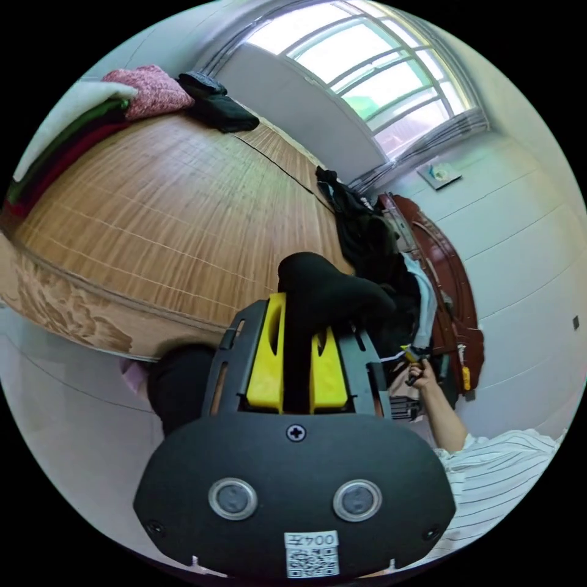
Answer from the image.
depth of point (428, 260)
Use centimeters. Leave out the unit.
149.1
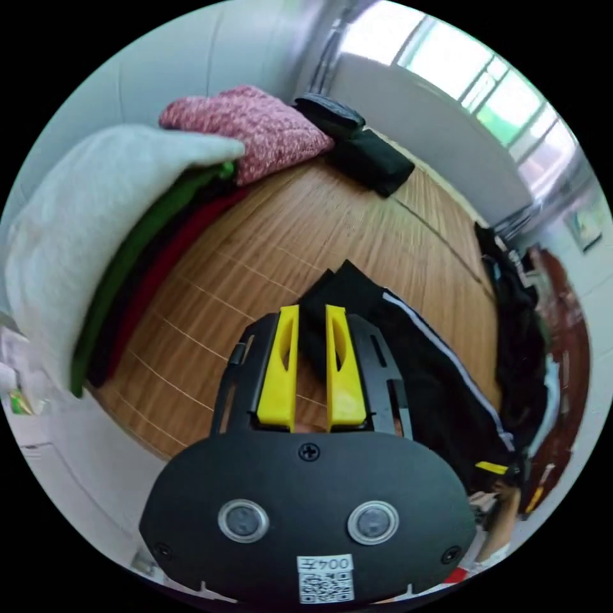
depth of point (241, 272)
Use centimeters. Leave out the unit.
30.3
